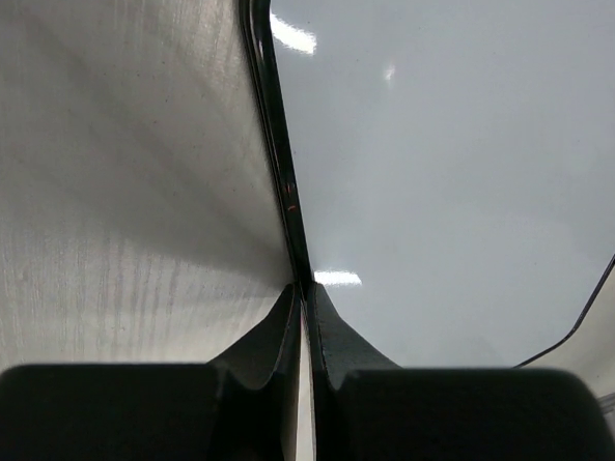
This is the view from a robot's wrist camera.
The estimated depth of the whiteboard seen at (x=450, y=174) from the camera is 145 millimeters.
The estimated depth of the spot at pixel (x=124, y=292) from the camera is 121 millimeters.
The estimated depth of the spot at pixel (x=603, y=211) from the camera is 206 millimeters.
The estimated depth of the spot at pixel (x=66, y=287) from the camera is 112 millimeters.
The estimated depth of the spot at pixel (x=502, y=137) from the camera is 145 millimeters.
